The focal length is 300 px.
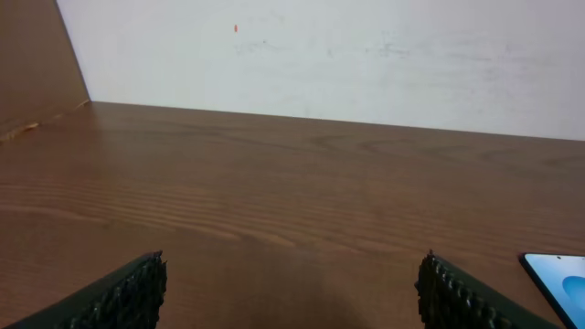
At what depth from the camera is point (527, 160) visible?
50.0 cm

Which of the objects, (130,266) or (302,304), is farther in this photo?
(302,304)

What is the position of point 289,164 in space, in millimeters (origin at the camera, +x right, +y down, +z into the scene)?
(-9, -1, 461)

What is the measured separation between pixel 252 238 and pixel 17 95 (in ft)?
1.72

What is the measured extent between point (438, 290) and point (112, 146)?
538 mm

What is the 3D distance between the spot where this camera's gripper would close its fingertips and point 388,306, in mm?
209

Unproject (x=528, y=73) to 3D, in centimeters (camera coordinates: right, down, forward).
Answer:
(41.8, -16.4, 52.6)

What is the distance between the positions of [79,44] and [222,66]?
30.5 cm

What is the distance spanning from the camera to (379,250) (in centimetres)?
31.7

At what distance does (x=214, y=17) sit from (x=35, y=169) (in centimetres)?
37.9

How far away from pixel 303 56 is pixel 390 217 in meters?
0.35

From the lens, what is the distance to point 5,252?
0.30 m

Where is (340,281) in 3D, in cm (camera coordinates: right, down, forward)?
(4.3, 11.1, 28.4)

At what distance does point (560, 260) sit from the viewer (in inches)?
11.89

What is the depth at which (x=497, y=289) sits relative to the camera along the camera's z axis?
11.06 inches

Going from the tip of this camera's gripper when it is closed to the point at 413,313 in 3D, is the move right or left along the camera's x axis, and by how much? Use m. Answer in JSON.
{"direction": "right", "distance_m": 0.105}

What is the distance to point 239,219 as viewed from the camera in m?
0.35

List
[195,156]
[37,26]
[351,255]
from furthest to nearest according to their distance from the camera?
[37,26] > [195,156] > [351,255]

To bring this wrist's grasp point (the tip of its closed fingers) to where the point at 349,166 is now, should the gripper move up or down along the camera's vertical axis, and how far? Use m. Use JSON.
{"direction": "up", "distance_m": 0.031}

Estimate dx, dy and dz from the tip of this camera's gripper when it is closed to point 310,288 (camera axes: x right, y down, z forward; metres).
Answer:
(0.015, 0.081, 0.181)

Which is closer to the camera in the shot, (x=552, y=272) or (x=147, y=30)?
(x=552, y=272)

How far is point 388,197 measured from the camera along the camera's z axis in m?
0.40

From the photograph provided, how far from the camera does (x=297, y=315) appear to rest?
0.25 meters

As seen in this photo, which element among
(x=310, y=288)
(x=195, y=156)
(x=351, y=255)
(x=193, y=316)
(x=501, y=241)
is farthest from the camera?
(x=195, y=156)

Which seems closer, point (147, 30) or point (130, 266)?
point (130, 266)

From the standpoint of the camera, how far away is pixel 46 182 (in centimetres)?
40.1

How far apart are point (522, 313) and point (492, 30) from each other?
58.6 centimetres
